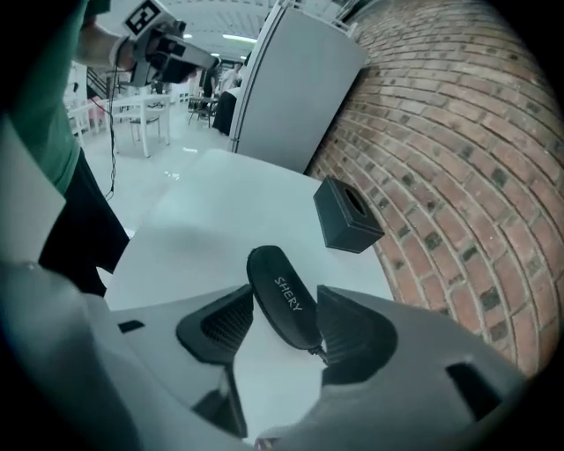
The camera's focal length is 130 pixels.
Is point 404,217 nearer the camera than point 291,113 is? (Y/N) Y
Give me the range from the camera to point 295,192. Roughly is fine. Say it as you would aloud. forty-two centimetres
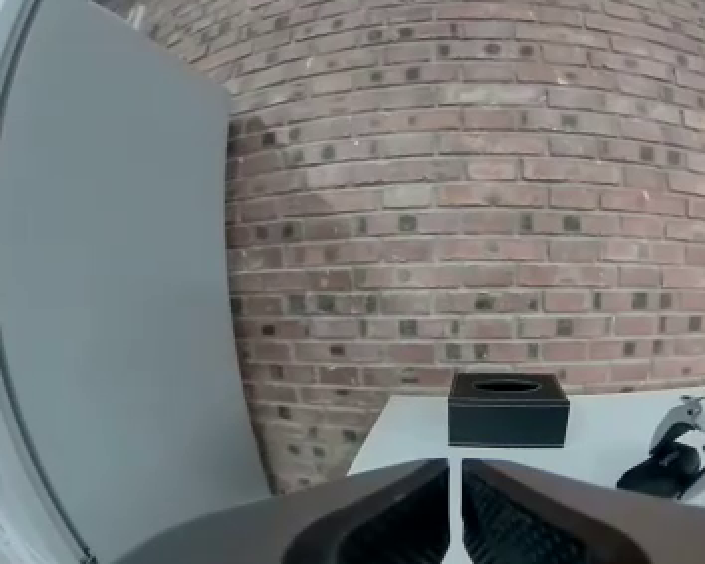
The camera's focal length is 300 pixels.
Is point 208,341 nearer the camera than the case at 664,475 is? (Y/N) N
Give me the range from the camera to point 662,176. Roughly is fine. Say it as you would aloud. forty-three centimetres
